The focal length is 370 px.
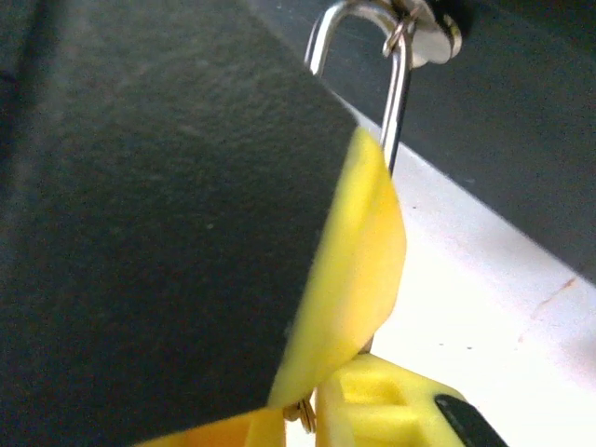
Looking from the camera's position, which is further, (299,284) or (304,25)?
(304,25)

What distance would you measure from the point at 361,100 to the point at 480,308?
81 millimetres

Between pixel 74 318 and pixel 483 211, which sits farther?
pixel 483 211

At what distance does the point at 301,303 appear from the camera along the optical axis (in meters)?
0.042

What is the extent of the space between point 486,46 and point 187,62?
6.4cm

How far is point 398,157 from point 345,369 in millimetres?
84

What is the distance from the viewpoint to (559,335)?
11.0 centimetres

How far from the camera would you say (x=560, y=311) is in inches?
4.38

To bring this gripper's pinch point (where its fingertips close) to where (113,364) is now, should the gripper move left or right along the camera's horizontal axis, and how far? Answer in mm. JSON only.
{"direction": "left", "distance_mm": 19}

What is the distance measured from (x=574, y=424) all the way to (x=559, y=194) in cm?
6.8

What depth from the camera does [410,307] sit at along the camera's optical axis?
0.391 ft

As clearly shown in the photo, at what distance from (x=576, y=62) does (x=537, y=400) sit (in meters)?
0.095

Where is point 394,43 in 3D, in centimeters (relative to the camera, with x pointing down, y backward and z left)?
(-3.9, -7.9, -2.1)

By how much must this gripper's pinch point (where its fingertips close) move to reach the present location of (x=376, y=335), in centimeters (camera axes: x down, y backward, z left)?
(0.3, -2.5, -2.5)

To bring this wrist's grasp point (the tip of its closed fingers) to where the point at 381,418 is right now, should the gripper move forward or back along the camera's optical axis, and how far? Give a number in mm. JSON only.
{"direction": "back", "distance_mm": 35}

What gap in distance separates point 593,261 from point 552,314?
0.021 meters

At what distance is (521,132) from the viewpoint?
0.083m

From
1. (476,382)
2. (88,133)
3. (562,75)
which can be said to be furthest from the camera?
(476,382)

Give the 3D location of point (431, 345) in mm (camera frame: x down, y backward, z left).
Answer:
(38, -115, -43)

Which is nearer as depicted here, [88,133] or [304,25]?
[88,133]

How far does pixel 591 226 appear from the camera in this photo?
90mm

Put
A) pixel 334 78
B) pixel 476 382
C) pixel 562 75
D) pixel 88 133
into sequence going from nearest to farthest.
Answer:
pixel 88 133 < pixel 562 75 < pixel 476 382 < pixel 334 78

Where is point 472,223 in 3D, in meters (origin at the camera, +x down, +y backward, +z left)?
(0.000, -0.122, -0.059)

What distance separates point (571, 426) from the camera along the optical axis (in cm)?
10.4

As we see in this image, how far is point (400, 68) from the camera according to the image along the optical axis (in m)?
0.080

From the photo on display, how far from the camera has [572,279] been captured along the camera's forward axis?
0.113 meters

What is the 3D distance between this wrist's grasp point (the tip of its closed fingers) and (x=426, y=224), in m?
0.063
